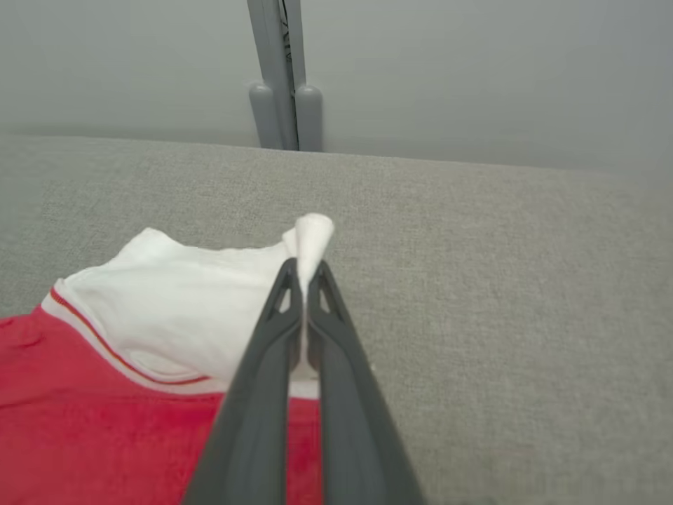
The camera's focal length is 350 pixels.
A straight line from the frame post located at <283, 104> to the point at <500, 311> would be 18.1 inches long.
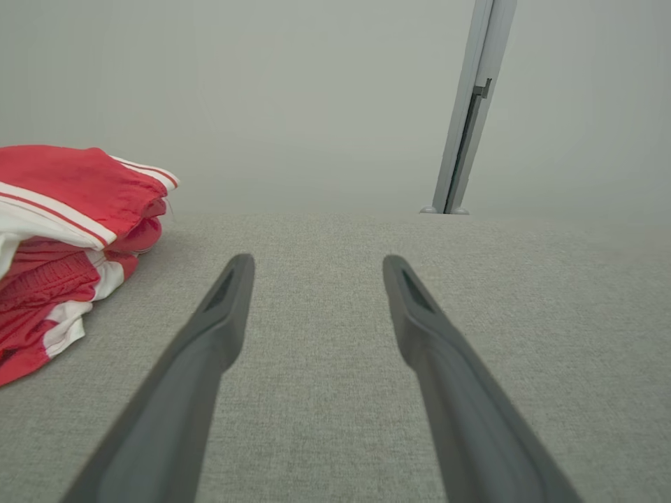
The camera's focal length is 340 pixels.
A straight line from the point at <133, 197> to the point at <622, 161> would be 34.7 inches long.
